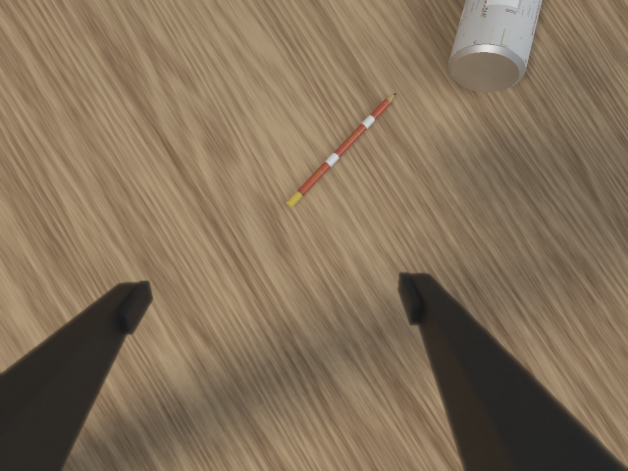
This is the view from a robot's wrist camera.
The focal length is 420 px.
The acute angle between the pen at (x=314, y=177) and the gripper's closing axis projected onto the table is 46 deg.
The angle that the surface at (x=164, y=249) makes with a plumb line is 90 deg.
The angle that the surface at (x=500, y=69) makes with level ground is 90 deg.
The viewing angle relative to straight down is 12 deg.
